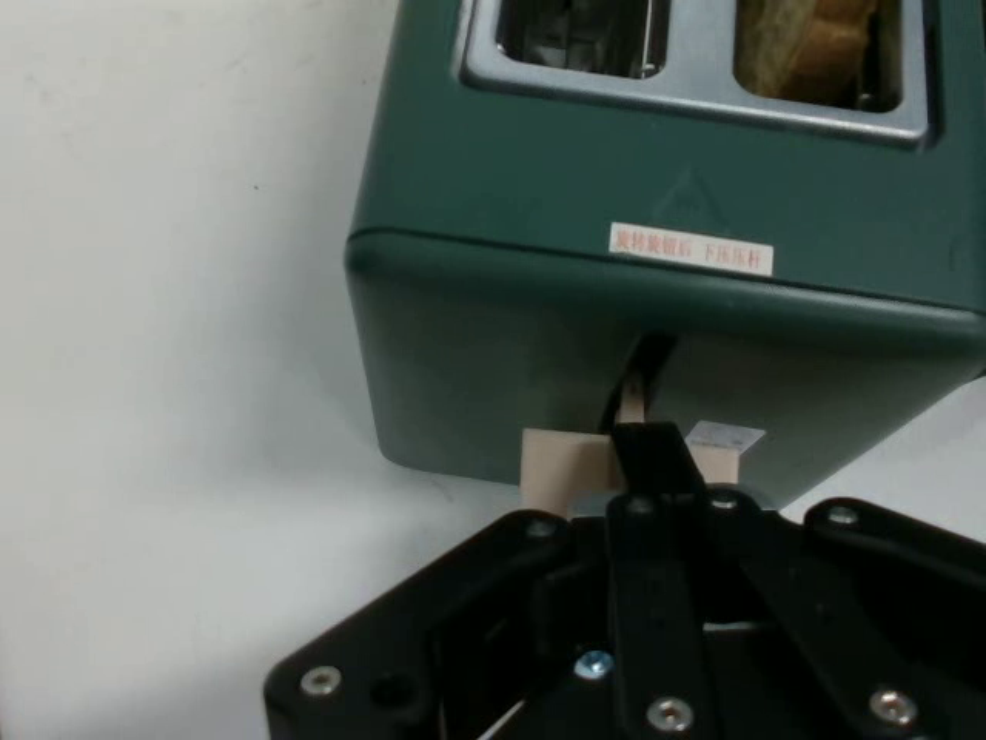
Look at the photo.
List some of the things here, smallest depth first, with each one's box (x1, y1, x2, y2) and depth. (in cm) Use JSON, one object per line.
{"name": "green toaster", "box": [347, 0, 986, 506], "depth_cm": 17.5}
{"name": "bread slice", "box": [735, 0, 878, 105], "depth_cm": 20.5}

